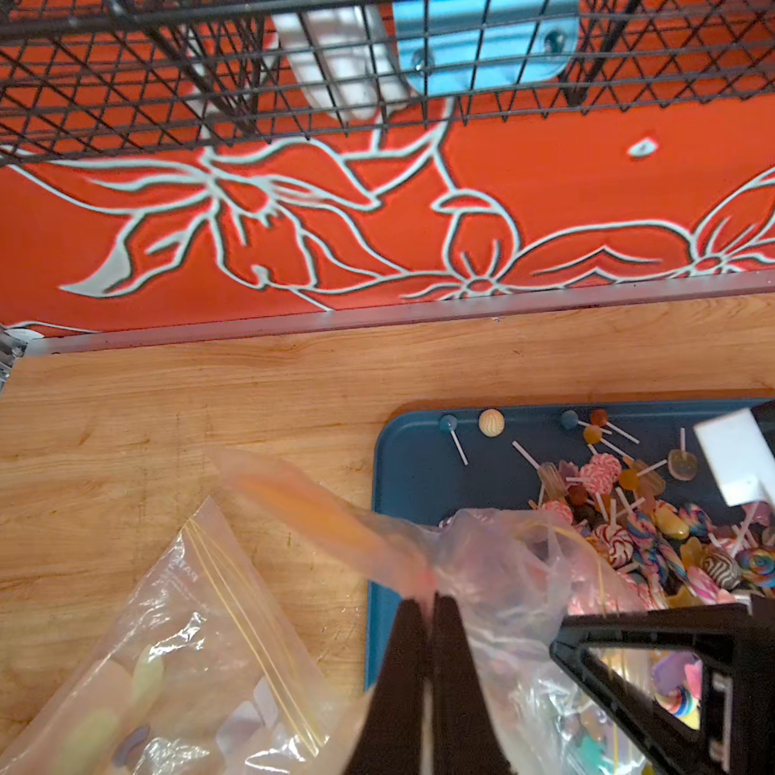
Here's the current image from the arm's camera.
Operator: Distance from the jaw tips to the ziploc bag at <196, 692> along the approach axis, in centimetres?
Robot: approx. 11.3 centimetres
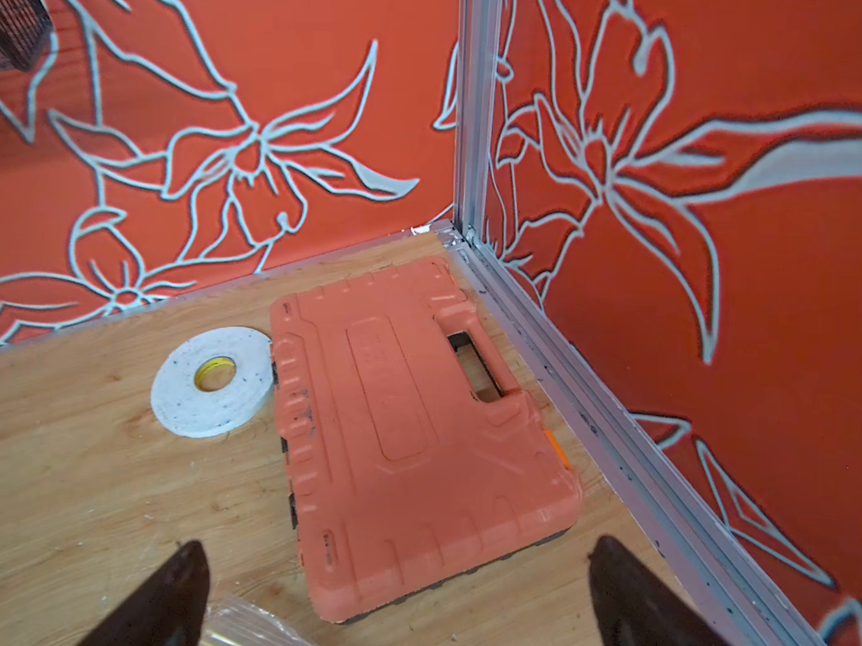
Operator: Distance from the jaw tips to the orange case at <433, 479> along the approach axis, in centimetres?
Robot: approx. 15.2 centimetres
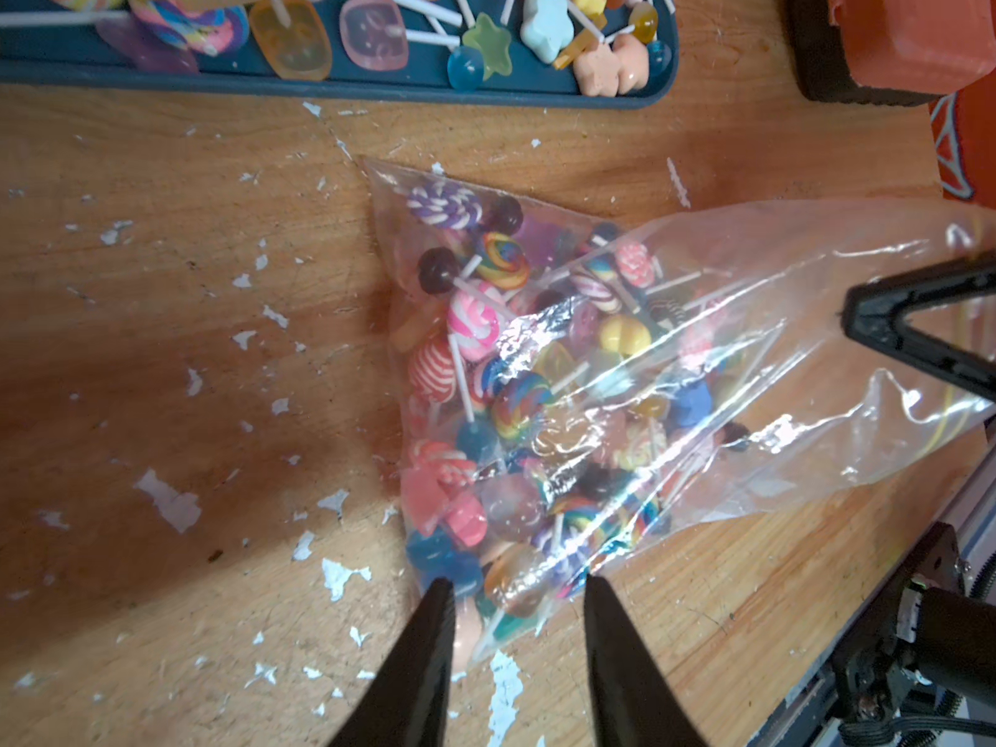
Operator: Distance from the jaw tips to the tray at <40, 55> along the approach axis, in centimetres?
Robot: approx. 7.0 centimetres
